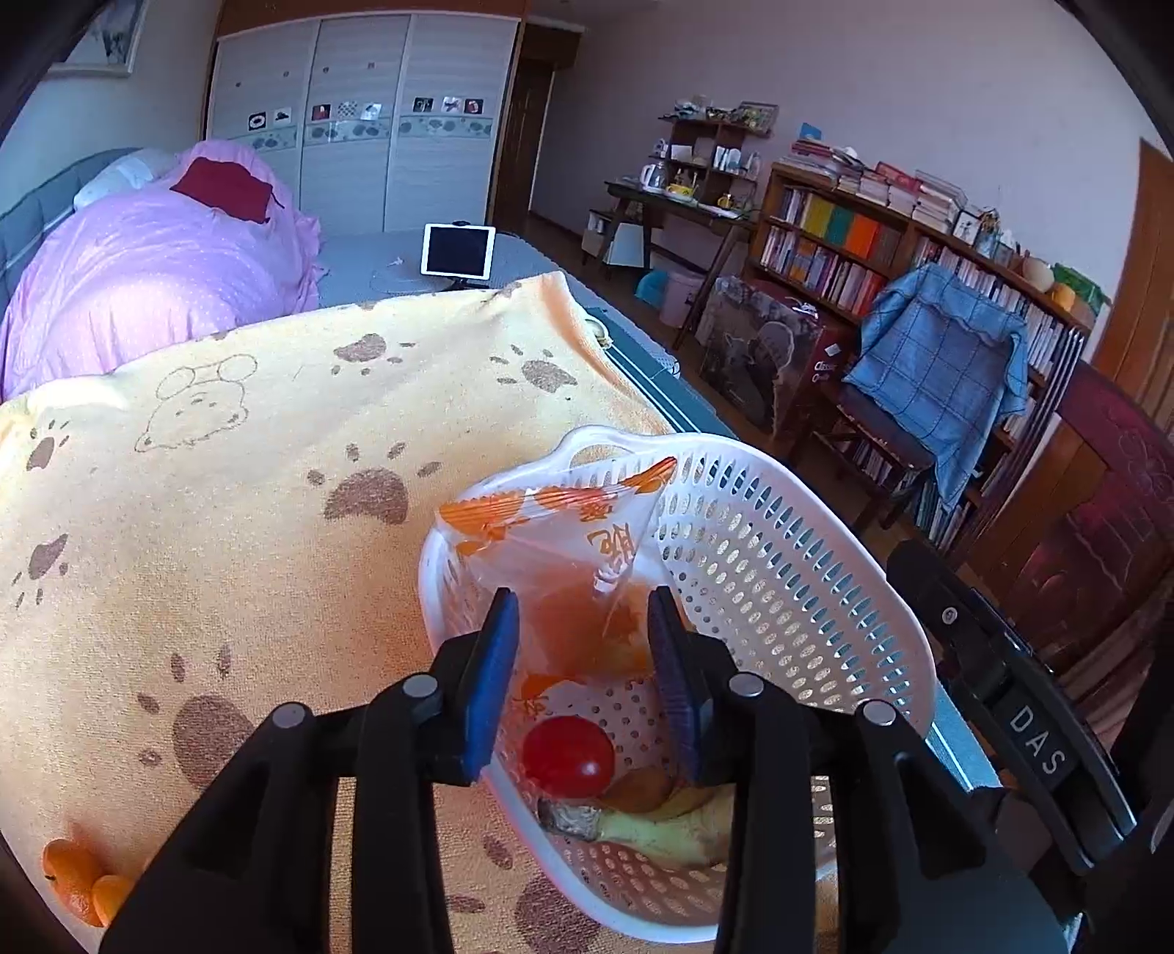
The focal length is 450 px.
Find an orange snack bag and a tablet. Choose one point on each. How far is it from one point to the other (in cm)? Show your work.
Orange snack bag: at (564, 548), depth ~ 13.2 cm
Tablet: at (454, 249), depth ~ 120.7 cm
Gap in the image plane ~ 82.9 cm
Depth gap = 120.7 - 13.2 = 107.5 cm
Total distance = sqrt(gap in the image plane**2 + depth gap**2) = sqrt(82.9**2 + 107.5**2) = 135.8 cm
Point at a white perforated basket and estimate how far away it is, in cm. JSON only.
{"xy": [772, 577], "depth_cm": 20.0}
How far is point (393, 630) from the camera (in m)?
0.175
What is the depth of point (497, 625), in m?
0.097
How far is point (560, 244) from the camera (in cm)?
361.9
